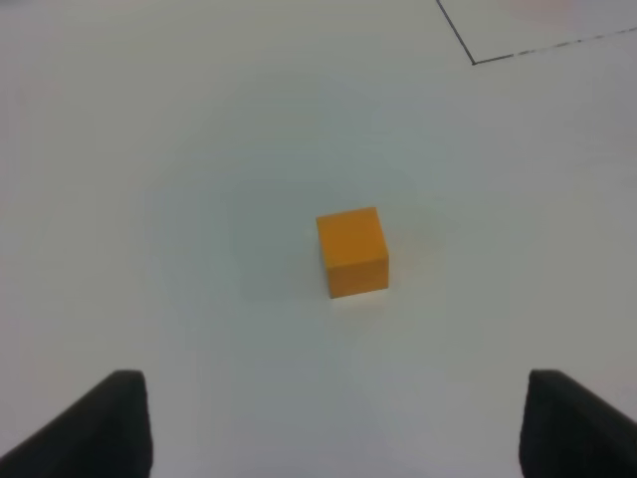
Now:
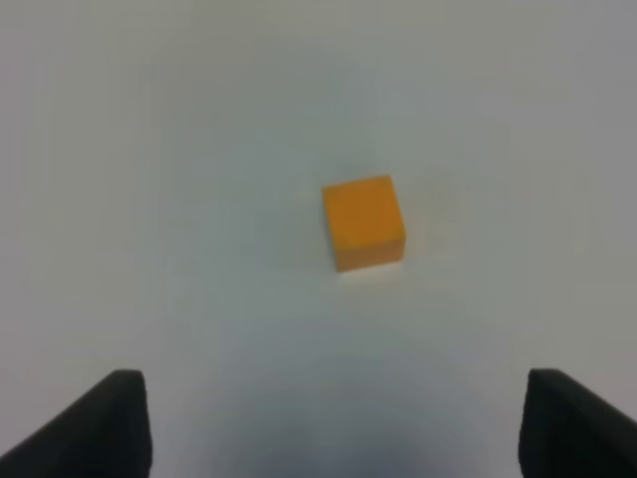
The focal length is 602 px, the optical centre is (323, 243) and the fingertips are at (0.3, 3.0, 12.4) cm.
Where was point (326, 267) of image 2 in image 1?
[320, 294]
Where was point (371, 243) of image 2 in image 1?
[357, 261]
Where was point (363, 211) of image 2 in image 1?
[350, 235]
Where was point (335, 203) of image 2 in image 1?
[327, 229]
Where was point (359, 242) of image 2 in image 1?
[346, 260]
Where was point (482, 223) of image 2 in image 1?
[459, 254]
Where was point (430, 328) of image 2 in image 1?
[416, 344]
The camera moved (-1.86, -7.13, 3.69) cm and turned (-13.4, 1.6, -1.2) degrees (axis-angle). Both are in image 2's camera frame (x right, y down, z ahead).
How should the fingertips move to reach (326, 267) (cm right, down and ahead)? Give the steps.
Same point in image 1: (320, 294)
Lens distortion: small
Corrected for the turn = (320, 294) rotated by (13.4, -1.6, 1.2) degrees = (303, 152)
Shift in y = 152 - 267 = -115 px
Pixels from centre = 152 - 243 = -91 px
Depth = (focal length * move down - pixels from centre * move ahead) / shift = (602 * (-7.13) - (-91) * 3.69) / (-115) = (-4292.26 - (-335.79)) / (-115) = -3956.47 / (-115) = 34.4 cm
Right of the camera = (x - centre x) * depth / focal length = (326 - 323) * 34.4 / 602 = 0.2 cm
Down from the camera = (y - centre y) * depth / focal length = (267 - 243) * 34.4 / 602 = 1.4 cm
From the fingertips = (right, down, depth) - fingertips = (0.2, 1.4, 34.4) - (0.3, 3.0, 12.4) = (-0.1, -1.6, 22.0) cm
Between the fingers? no
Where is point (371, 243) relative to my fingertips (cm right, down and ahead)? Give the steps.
Same point in image 1: (357, 261)
Lens distortion: small
Corrected for the turn = (357, 261) rotated by (13.4, -1.6, 1.2) degrees = (342, 119)
Shift in y = 119 - 243 = -124 px
Pixels from centre = 119 - 243 = -124 px
Depth = (focal length * move down - pixels from centre * move ahead) / shift = (602 * (-7.13) - (-124) * 3.69) / (-124) = (-4292.26 - (-457.56)) / (-124) = -3834.7 / (-124) = 30.9 cm
Right of the camera = (x - centre x) * depth / focal length = (371 - 323) * 30.9 / 602 = 2.5 cm
Down from the camera = (y - centre y) * depth / focal length = (243 - 243) * 30.9 / 602 = 0.0 cm
From the fingertips = (right, down, depth) - fingertips = (2.5, 0.0, 30.9) - (0.3, 3.0, 12.4) = (2.2, -3.0, 18.5) cm
Between the fingers? no
